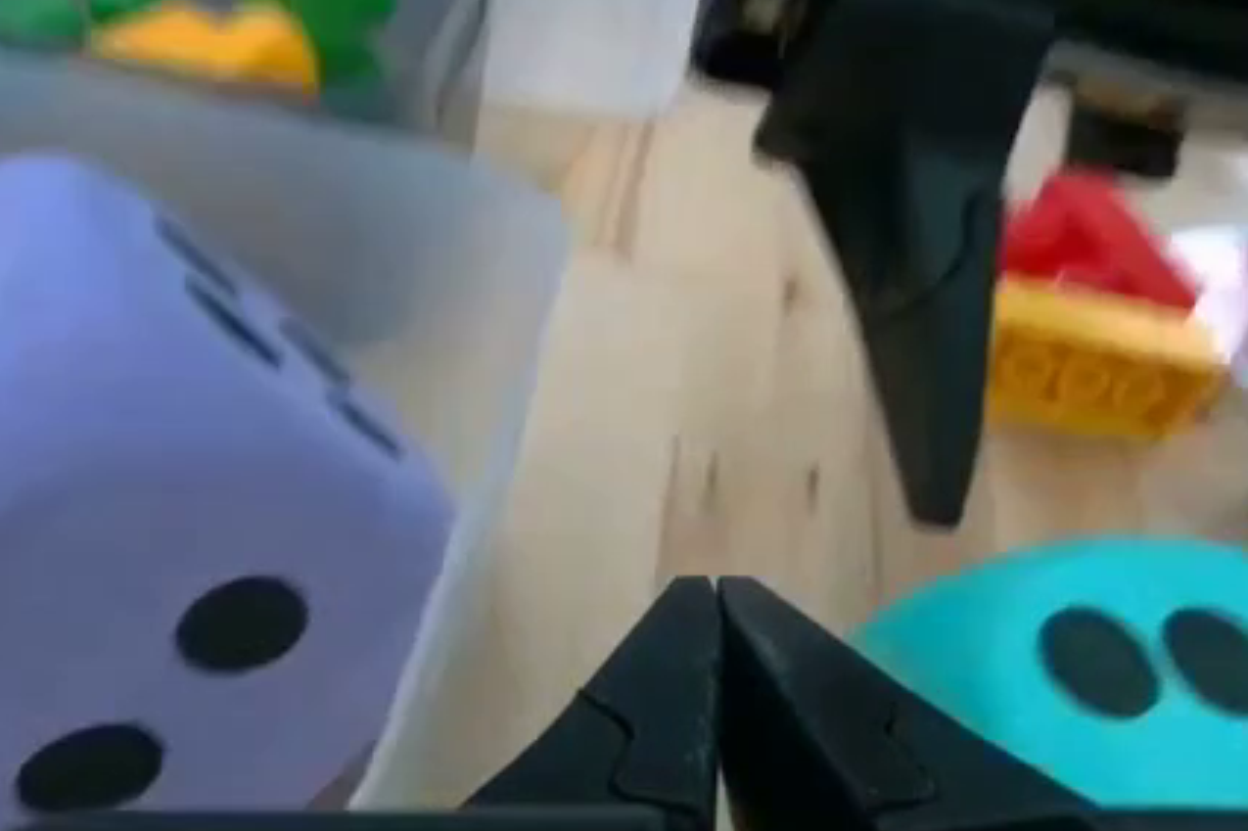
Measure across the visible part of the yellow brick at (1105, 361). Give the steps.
Real size ≈ 3.9 cm
Edges: (1096, 431), (1115, 298)
Size in pixels = √((1115 - 1096)² + (431 - 298)²) = 134 px
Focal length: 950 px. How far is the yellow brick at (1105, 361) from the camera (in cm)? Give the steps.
Distance from the camera = focal length · real size / size in pixels = 950 · 3.9 / 134 = 27.6 cm
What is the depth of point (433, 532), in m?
0.132
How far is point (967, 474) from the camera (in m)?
0.147
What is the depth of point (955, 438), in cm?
14.7
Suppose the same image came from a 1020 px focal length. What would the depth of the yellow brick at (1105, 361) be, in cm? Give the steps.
Distance from the camera = focal length · real size / size in pixels = 1020 · 3.9 / 134 = 29.7 cm
